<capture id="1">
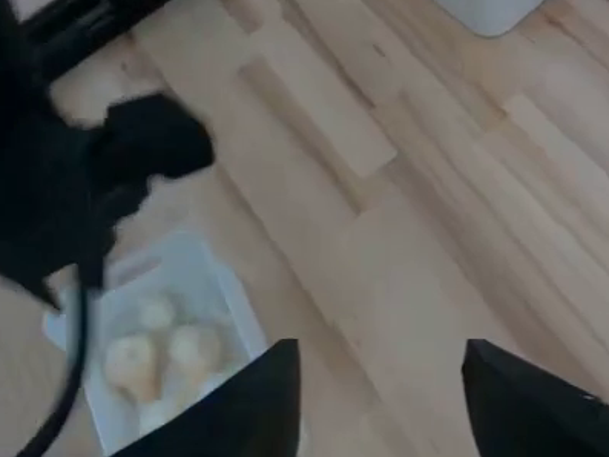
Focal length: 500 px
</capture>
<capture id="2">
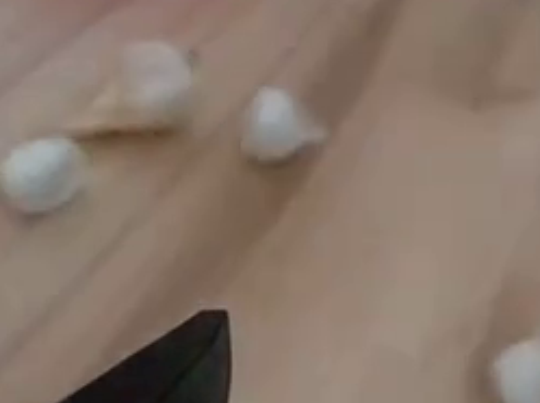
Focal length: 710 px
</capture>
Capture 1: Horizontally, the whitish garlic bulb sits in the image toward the left.
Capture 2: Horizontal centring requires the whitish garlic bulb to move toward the right.
